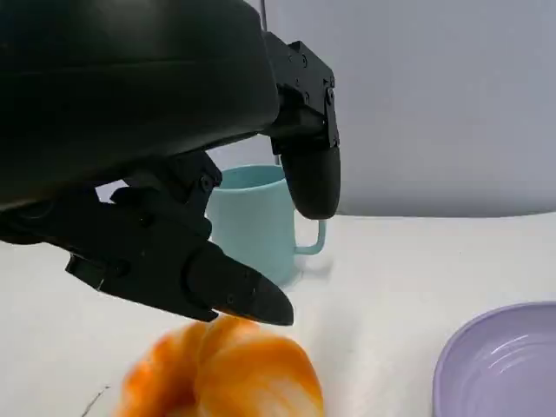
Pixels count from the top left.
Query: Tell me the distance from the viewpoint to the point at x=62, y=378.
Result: 22.8 cm
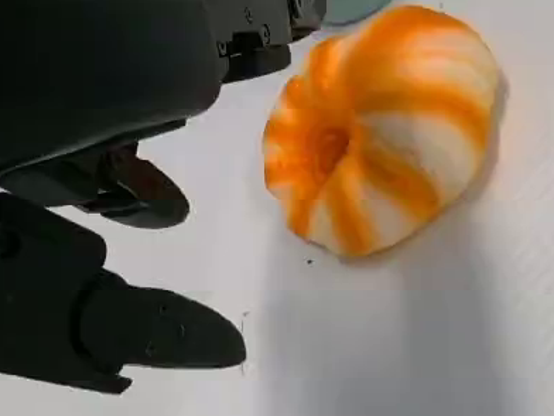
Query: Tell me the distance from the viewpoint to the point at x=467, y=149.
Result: 21.0 cm
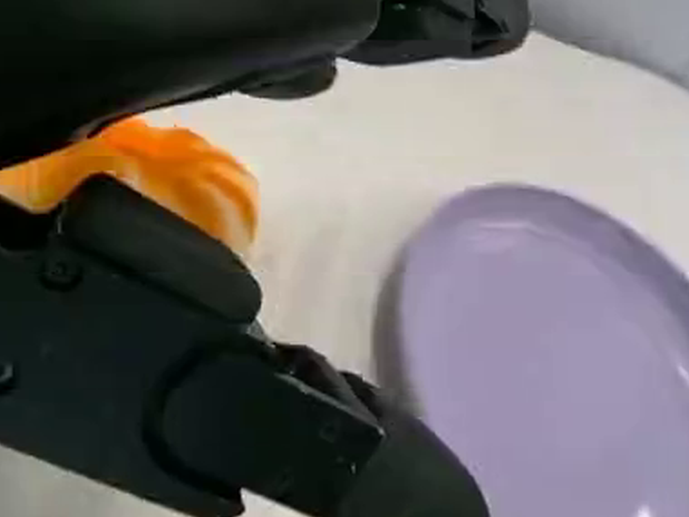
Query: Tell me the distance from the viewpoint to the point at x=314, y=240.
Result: 31.5 cm
